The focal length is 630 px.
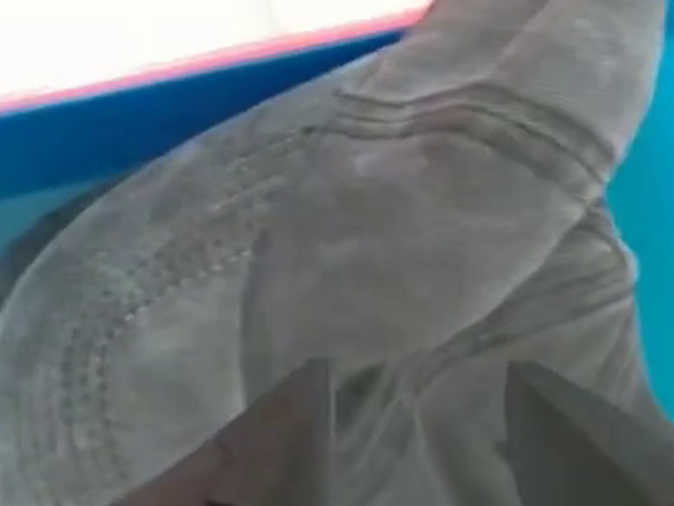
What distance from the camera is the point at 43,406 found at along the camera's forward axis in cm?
16.8

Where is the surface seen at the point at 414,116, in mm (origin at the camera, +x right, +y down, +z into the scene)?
(17, -29, 134)

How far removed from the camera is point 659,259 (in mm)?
223

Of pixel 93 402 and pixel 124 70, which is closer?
pixel 93 402

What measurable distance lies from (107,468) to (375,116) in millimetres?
116

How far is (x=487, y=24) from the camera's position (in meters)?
0.14

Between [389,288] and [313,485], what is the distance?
5.7 cm

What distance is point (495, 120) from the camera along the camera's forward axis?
0.419 ft

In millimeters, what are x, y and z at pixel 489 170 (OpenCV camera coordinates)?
(32, -17, 129)

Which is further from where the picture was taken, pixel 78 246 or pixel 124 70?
pixel 124 70

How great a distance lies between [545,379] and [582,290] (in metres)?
0.06

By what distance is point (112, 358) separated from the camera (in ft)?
0.54

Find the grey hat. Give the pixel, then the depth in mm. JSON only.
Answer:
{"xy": [331, 294], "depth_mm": 137}

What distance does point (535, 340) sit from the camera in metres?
0.15

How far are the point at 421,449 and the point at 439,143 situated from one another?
0.07 meters

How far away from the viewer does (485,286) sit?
132 mm

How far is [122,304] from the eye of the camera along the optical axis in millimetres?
164

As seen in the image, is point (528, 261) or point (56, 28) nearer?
point (528, 261)
